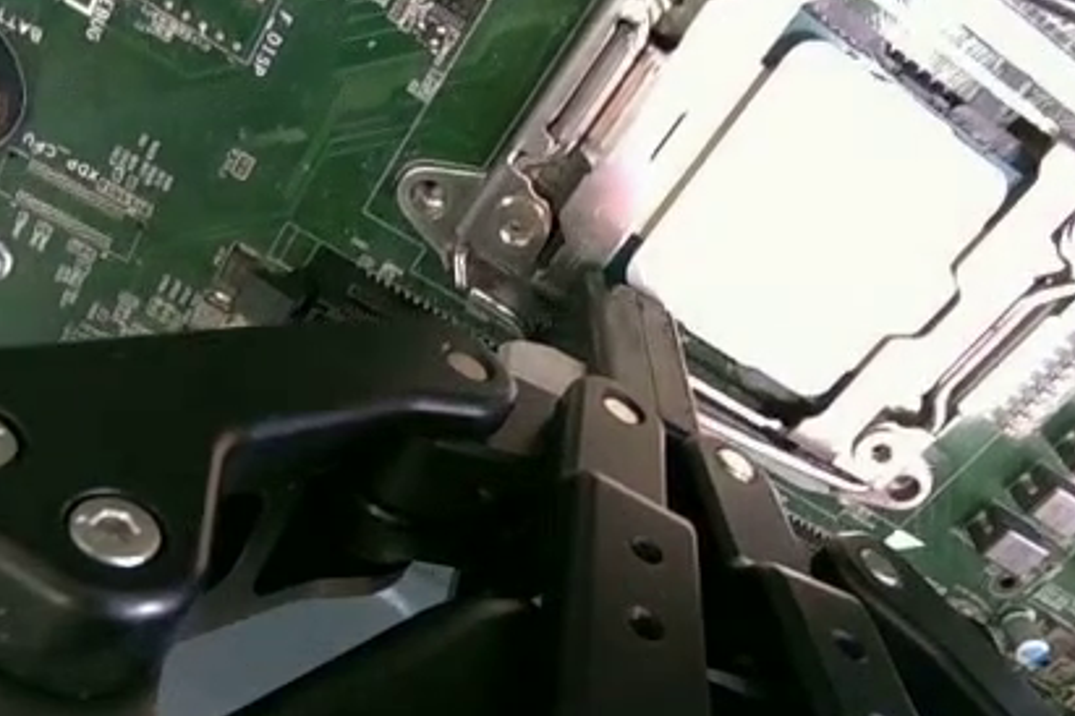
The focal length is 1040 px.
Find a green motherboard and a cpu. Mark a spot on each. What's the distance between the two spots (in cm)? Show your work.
Green motherboard: at (307, 19), depth ≈ 13.9 cm
Cpu: at (814, 205), depth ≈ 14.3 cm
Gap in the image plane ≈ 7.3 cm
Depth gap = 14.3 - 13.9 = 0.4 cm
Total distance = sqrt(gap in the image plane^2 + depth gap^2) = sqrt(7.3^2 + 0.4^2) = 7.3 cm
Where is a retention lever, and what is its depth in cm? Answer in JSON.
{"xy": [1063, 3], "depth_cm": 13.5}
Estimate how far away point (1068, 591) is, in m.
0.190
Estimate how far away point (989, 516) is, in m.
0.179
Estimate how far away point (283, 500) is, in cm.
9.8
